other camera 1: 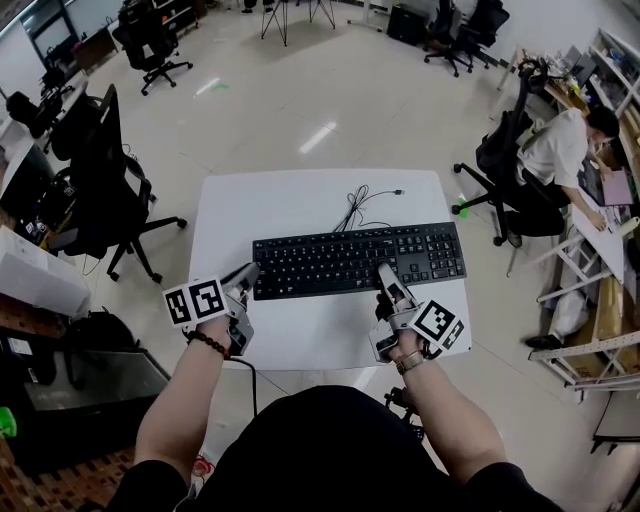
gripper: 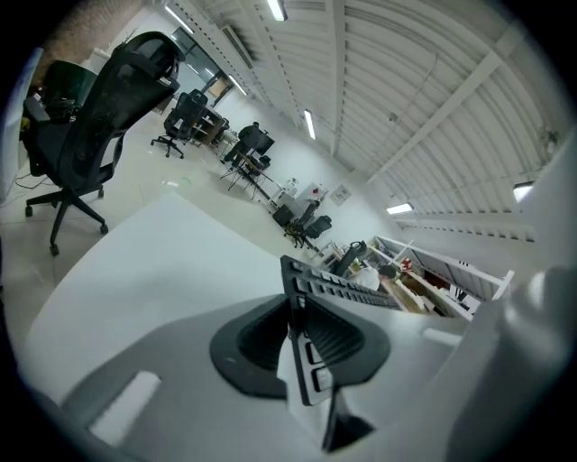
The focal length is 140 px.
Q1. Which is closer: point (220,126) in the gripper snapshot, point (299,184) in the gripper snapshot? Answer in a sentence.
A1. Depth-wise, of point (220,126) in the gripper snapshot and point (299,184) in the gripper snapshot, the nearer is point (220,126) in the gripper snapshot.

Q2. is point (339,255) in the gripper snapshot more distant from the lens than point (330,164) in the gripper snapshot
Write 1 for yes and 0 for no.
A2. 0

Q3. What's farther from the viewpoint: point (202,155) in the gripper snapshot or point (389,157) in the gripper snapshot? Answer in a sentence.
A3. From the camera's viewpoint, the farther of point (202,155) in the gripper snapshot and point (389,157) in the gripper snapshot is point (202,155) in the gripper snapshot.

